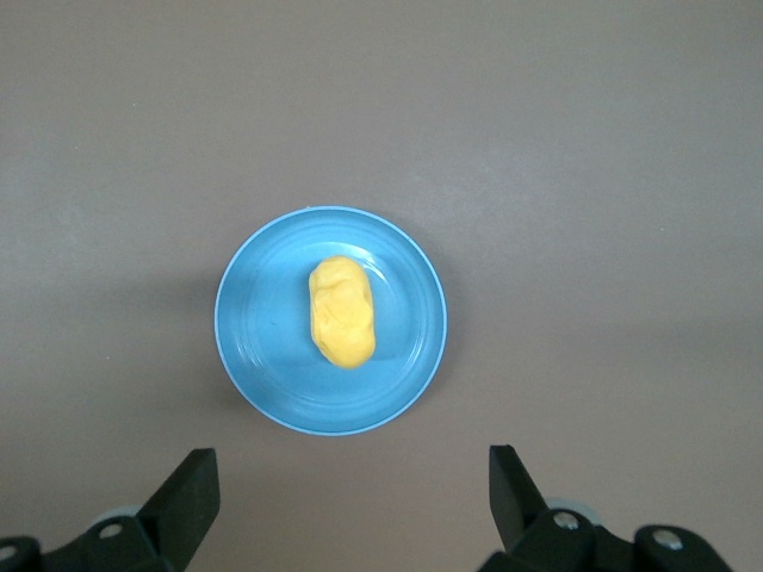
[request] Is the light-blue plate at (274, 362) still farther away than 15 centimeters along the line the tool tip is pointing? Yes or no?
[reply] yes
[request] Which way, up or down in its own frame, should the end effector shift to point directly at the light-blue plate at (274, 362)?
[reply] down
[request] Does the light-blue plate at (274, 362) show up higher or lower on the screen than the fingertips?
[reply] higher
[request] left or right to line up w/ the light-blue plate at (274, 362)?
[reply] left
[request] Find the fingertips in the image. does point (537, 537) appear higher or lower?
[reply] lower
